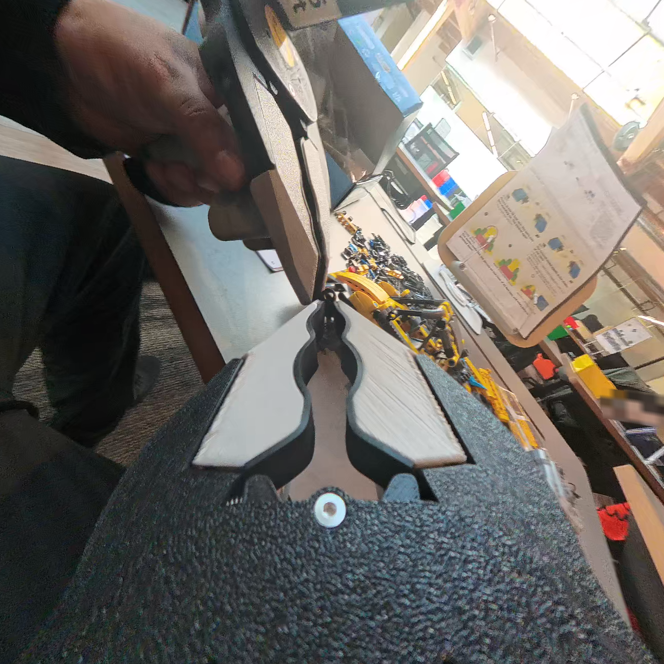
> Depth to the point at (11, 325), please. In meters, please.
around 0.216 meters
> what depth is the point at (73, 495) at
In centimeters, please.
around 17.3 centimeters
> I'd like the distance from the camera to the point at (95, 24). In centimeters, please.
around 13.3 centimeters
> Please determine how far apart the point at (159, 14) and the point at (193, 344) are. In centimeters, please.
around 54.8 centimeters
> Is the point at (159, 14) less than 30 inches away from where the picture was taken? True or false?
true
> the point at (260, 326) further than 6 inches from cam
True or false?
true
